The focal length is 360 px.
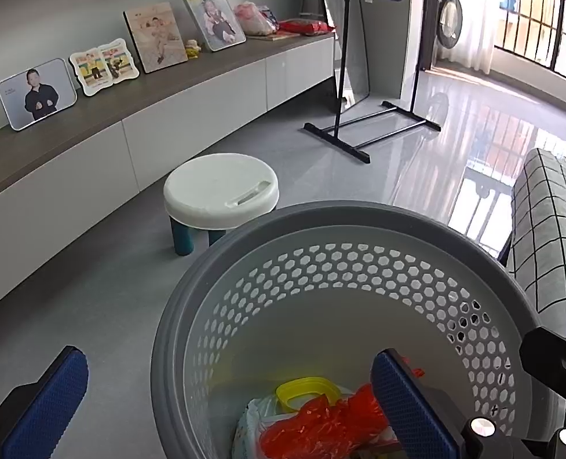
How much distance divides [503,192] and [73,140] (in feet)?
4.711

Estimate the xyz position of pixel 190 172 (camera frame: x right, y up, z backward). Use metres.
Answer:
(-0.210, 0.132, -0.790)

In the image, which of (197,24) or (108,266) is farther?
(197,24)

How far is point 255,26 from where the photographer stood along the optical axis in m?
1.115

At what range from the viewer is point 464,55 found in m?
2.620

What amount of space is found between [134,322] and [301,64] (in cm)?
100.2

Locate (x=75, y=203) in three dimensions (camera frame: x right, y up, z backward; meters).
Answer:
(-0.394, 0.055, -0.597)

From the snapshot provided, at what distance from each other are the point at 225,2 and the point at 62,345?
113.9 centimetres

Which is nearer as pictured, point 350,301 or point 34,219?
point 350,301

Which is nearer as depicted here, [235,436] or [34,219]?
[235,436]

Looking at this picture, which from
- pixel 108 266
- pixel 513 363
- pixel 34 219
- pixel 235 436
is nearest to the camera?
pixel 513 363

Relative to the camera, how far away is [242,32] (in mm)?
1080

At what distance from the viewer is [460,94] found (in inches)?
83.71

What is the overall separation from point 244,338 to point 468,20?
3328 millimetres

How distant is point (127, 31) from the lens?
0.827 m

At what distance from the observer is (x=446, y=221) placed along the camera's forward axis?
1.050 metres

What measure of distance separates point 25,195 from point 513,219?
78.4 cm

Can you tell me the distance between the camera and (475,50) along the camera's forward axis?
8.379 ft

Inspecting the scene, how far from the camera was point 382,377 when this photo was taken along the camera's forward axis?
104mm

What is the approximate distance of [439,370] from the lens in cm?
29.0

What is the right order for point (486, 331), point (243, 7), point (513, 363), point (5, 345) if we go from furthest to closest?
point (243, 7)
point (5, 345)
point (486, 331)
point (513, 363)

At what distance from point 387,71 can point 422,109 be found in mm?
276

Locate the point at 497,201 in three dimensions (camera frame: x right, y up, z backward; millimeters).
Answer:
(819, 114, -1170)
